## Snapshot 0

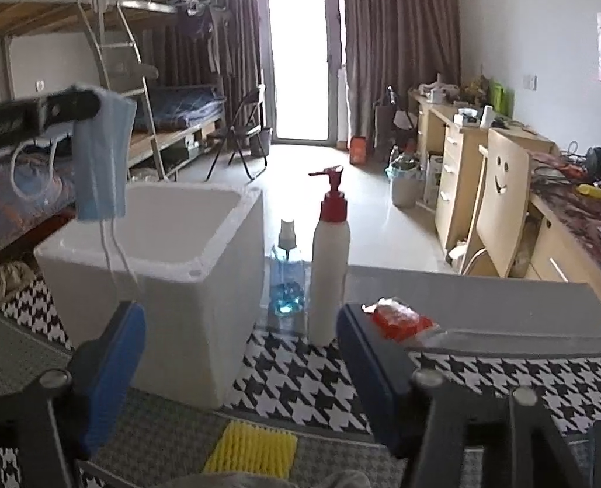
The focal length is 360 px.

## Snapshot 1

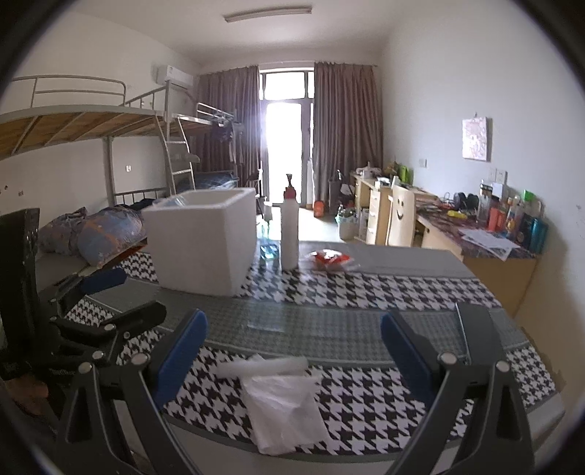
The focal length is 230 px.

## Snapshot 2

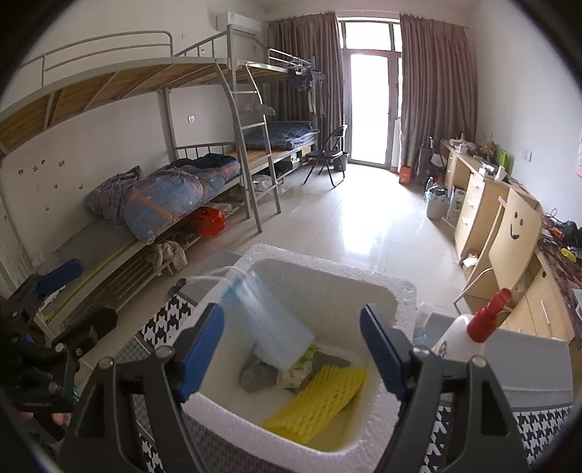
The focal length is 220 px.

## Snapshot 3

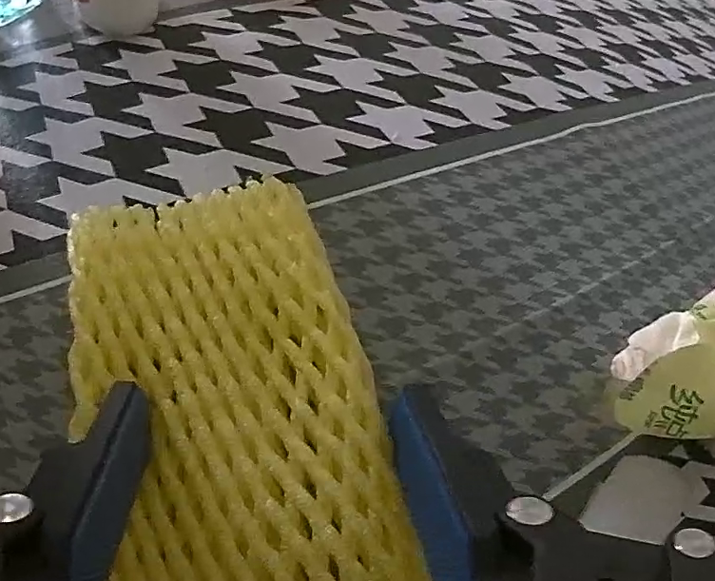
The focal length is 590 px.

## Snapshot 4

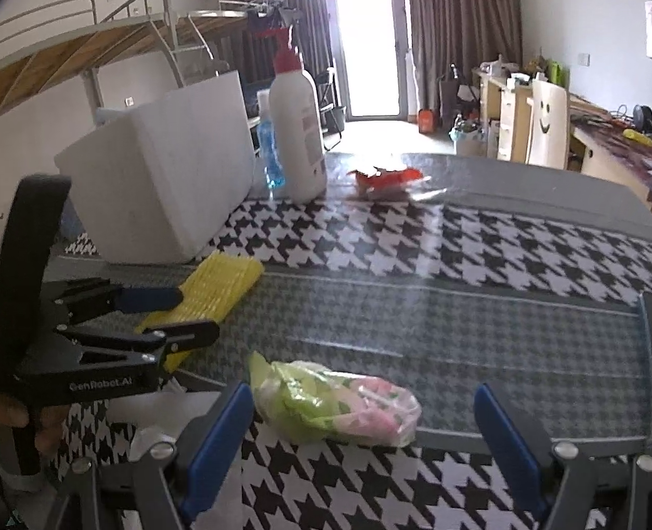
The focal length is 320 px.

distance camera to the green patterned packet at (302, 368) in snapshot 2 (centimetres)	22
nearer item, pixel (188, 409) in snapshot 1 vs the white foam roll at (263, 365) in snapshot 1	pixel (188, 409) in snapshot 1
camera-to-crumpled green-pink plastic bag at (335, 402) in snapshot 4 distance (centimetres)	12
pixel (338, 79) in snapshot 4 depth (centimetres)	330
